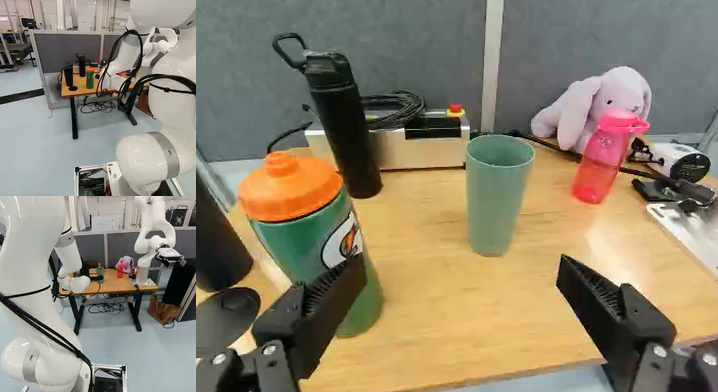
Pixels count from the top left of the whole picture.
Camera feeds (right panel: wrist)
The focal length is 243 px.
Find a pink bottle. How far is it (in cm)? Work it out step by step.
Pixel: (603, 158)
Opposite edges: (586, 144), (621, 165)
Size in pixels = √((621 − 586)² + (165 − 144)²) = 41 px
Physical size ≈ 7.2 cm
Depth = focal length × physical size ÷ size in pixels = 243 × 7.2 ÷ 41 = 42.7 cm
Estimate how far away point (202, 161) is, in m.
0.687
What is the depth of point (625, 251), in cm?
40.0
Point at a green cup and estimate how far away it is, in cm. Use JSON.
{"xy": [496, 200], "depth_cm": 31.2}
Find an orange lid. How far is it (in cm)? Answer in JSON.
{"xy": [290, 190], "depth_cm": 17.6}
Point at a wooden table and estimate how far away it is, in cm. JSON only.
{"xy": [433, 343], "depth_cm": 28.8}
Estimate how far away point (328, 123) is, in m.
0.410
